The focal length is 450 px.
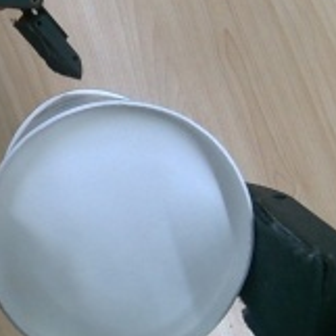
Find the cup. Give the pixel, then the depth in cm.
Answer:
(119,232), 8.9 cm

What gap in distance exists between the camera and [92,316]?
88 mm

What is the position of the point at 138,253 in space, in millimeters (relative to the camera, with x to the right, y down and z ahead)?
(-6, 17, 90)

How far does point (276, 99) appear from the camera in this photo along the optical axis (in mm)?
395

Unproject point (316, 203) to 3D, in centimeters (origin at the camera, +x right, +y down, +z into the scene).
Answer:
(11.4, 2.9, 39.1)

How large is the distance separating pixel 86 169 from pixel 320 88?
1.149 feet

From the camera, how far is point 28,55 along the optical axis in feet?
1.159

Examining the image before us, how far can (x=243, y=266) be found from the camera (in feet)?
0.309

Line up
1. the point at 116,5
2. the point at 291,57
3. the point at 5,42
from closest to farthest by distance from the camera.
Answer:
the point at 5,42
the point at 116,5
the point at 291,57

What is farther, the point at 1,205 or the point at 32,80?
the point at 32,80

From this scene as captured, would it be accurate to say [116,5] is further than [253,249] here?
Yes

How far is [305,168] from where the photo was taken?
39.3 cm

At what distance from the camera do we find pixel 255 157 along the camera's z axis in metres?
0.384

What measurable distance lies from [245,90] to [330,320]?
1.064ft

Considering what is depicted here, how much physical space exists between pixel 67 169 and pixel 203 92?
12.00 inches

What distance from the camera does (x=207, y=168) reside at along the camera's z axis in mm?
93

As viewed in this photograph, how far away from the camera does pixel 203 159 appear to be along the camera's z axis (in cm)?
9.2
